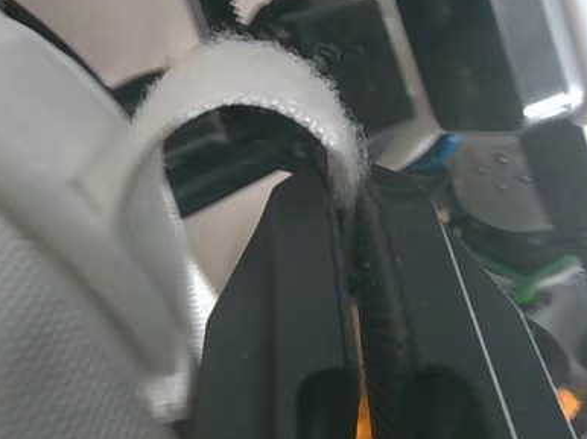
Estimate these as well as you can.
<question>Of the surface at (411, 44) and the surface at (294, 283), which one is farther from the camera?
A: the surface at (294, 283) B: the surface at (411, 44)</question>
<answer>B</answer>
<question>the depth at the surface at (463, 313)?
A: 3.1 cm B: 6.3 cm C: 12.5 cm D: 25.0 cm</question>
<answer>B</answer>
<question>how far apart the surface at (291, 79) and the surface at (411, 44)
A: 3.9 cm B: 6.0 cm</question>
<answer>B</answer>
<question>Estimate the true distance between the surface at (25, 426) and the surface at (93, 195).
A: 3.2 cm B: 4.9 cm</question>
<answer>A</answer>
